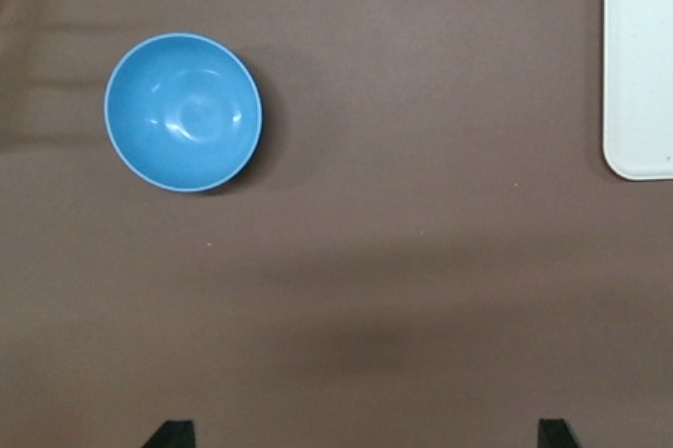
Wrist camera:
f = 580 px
If the camera pans right, will the blue bowl at <183, 102> drift toward the middle of the frame?

No.

Splitting the photo down the middle, which half would be wrong to throw away if the blue bowl at <183, 102> is needed, left or right?

Left.

